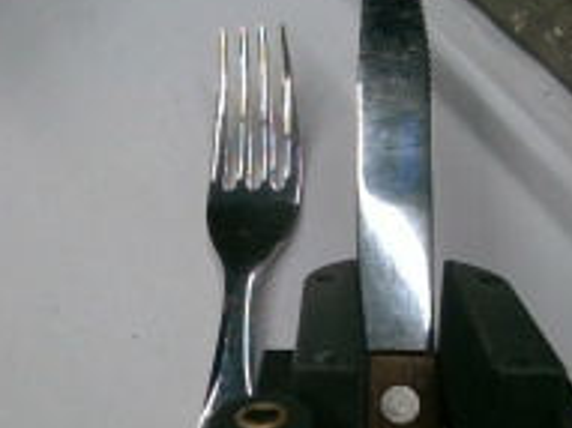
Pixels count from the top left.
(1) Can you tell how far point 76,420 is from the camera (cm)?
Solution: About 14.5cm.
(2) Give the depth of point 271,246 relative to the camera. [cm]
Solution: Close to 15.8cm.
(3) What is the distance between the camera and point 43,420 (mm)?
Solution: 146mm or so.
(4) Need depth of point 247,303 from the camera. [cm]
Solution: Around 15.1cm.
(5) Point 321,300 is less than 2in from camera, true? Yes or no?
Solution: No
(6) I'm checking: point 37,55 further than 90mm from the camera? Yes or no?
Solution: Yes
